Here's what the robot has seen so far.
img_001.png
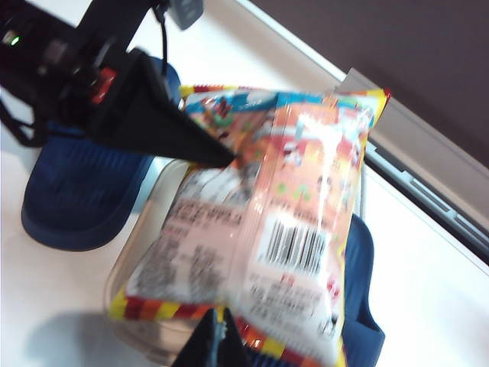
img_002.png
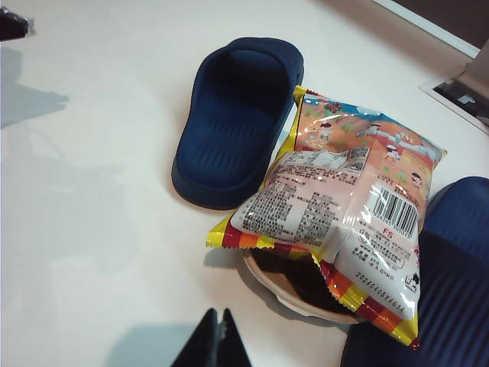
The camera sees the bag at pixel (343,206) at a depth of 21 centimeters.
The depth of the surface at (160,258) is 29 centimeters.
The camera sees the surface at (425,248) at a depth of 26 centimeters.
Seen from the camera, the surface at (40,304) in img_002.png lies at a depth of 25 centimeters.
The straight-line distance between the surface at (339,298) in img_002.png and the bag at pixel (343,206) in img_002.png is 6 centimeters.
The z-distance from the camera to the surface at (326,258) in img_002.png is 21 centimeters.
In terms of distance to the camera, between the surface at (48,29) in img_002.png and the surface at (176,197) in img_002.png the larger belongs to the surface at (48,29) in img_002.png.
